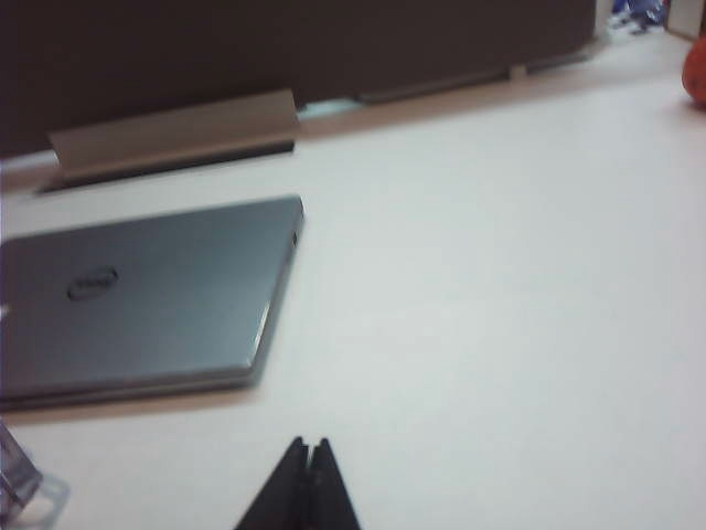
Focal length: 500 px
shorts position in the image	shorts not visible
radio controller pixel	radio controller not found
